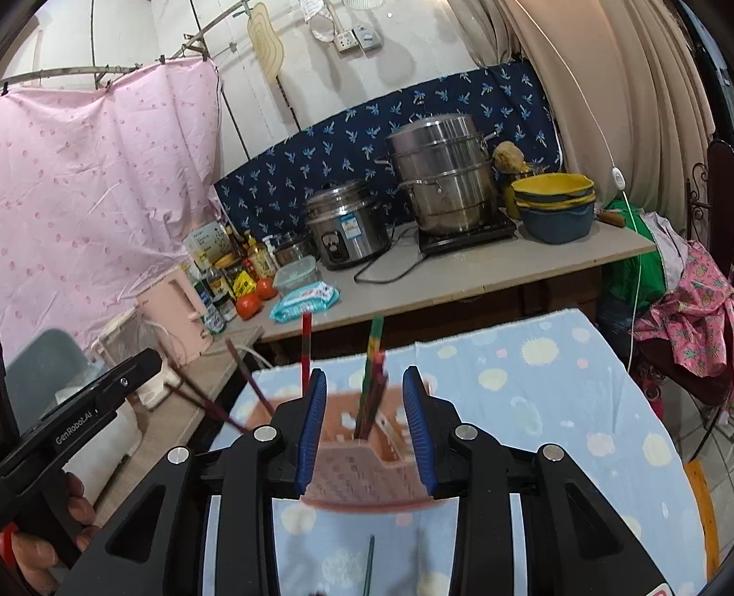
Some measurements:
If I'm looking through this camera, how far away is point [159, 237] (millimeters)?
881 mm
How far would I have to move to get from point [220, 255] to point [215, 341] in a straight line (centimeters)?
53.1 cm
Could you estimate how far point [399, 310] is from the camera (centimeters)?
64.1 cm
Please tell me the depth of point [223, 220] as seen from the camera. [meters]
1.279 m
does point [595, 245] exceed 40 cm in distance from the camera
yes
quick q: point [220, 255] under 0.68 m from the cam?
no
